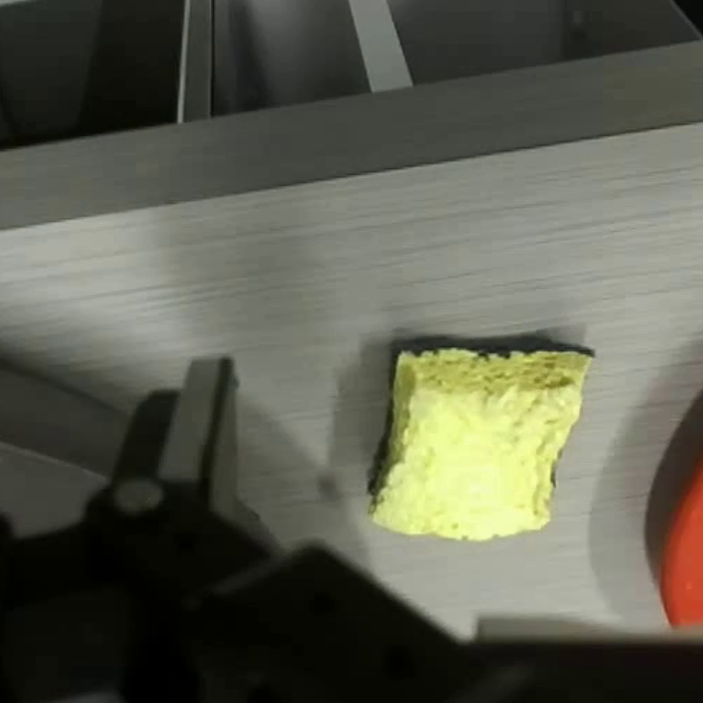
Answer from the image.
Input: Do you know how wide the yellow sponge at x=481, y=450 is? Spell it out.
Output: Five centimetres.
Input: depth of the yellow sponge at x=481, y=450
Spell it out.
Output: Twenty-eight centimetres.
